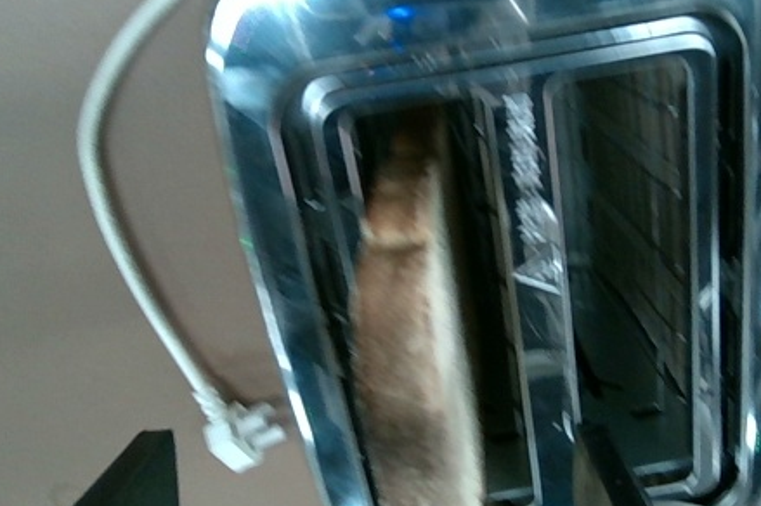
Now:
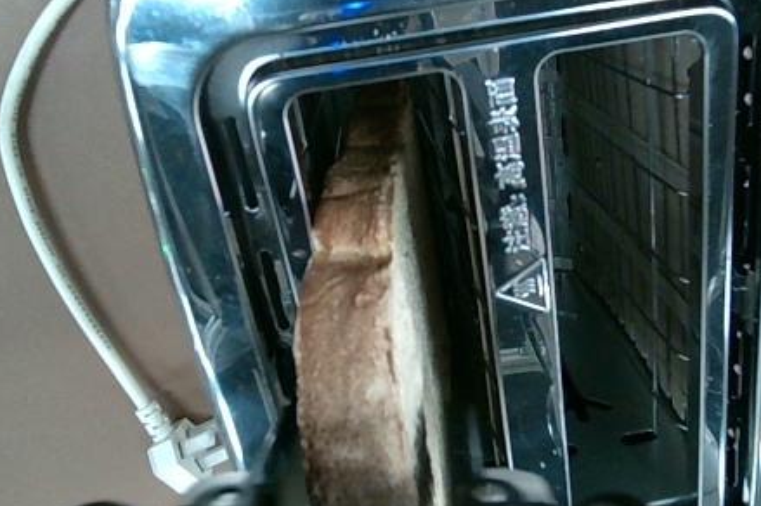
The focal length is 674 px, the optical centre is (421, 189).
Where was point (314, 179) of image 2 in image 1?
[365, 181]
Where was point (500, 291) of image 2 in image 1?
[517, 273]
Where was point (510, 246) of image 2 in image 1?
[525, 234]
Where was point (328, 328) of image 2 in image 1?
[377, 295]
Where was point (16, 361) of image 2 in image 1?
[88, 346]
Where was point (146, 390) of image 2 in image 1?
[203, 375]
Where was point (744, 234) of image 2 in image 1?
[729, 228]
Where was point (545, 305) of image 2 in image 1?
[557, 287]
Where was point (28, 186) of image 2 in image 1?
[103, 189]
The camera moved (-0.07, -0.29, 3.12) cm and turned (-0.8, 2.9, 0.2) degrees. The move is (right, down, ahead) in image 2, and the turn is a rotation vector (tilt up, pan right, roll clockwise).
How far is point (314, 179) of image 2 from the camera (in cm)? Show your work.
Match in image 1: (365, 181)
Lens distortion: small
With the camera's turn undone = (365, 181) rotated by (0.8, -2.9, -0.2) degrees = (330, 172)
Shift in x = 330 - 314 = 16 px
Pixels from centre = 330 - 421 = -91 px
Depth = (focal length × move right - pixels from centre × move ahead) / shift = (674 × (-0.07) - (-91) × 3.12) / 16 = (-47.18 - (-283.92)) / 16 = 236.74 / 16 = 14.8 cm
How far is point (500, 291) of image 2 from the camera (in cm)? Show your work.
Match in image 1: (517, 273)
Lens distortion: small
With the camera's turn undone = (517, 273) rotated by (0.8, -2.9, -0.2) degrees = (483, 263)
Shift in y = 263 - 291 = -28 px
Pixels from centre = 263 - 189 = 74 px
Depth = (focal length × move down - pixels from centre × move ahead) / shift = (674 × (-0.29) - 74 × 3.12) / (-28) = (-195.46 - 230.88) / (-28) = -426.34 / (-28) = 15.2 cm
